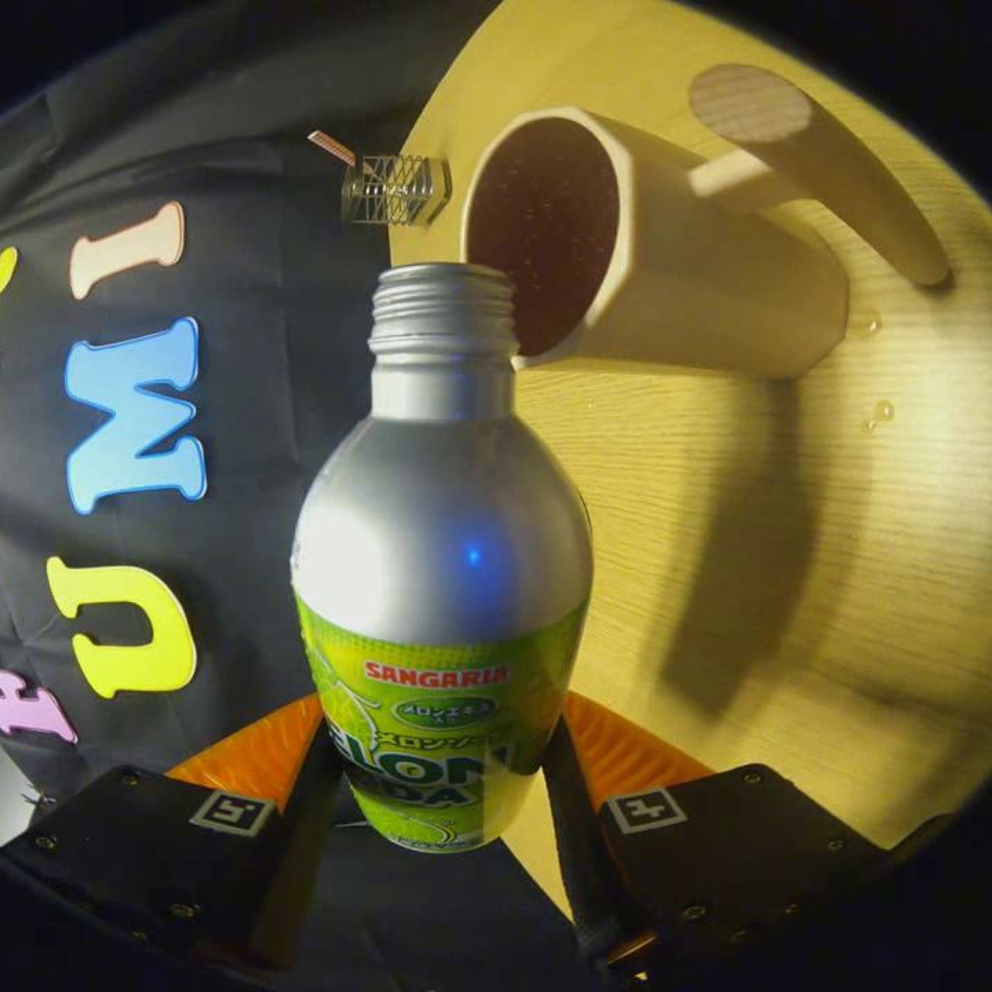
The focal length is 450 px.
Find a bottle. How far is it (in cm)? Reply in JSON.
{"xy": [440, 553], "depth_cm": 7.3}
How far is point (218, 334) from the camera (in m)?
0.641
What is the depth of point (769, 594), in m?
0.147
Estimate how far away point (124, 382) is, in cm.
61.1
